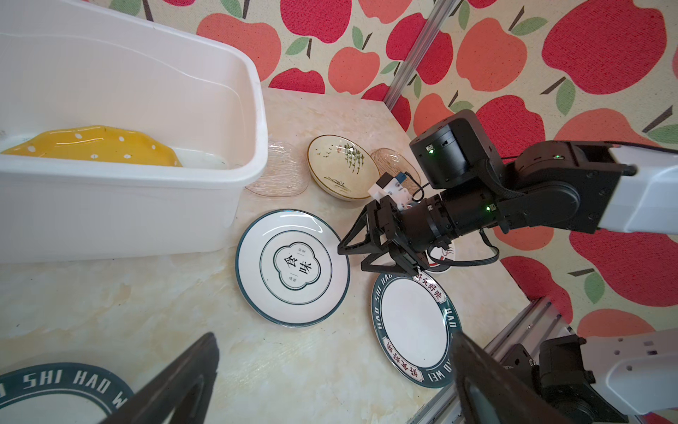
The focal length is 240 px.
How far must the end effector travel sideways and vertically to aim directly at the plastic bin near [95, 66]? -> 0.285 metres to the left / 0.102 metres up.
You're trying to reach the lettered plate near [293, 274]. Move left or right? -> Left.
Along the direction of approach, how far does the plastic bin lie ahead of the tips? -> 0.270 metres.
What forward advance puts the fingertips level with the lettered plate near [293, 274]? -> 0.229 metres.
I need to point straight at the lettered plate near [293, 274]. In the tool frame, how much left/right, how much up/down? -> 0.060 metres to the left / 0.168 metres down.
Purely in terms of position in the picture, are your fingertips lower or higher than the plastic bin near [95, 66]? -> Lower.
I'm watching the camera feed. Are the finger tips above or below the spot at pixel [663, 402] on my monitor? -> Above.
